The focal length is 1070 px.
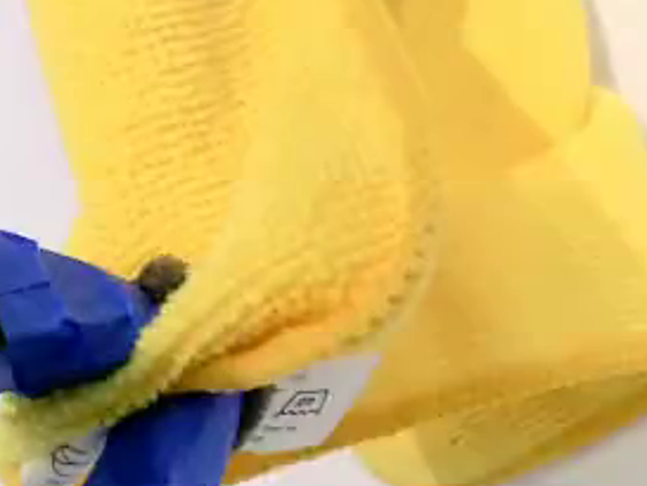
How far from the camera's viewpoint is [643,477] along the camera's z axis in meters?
0.229

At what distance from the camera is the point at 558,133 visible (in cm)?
22.2

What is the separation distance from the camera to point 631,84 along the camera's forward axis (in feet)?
0.755

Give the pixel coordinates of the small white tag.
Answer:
[309,404]

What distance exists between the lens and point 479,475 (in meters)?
0.242

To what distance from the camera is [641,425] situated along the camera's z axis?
0.755ft

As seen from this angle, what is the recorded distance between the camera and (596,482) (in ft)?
0.768
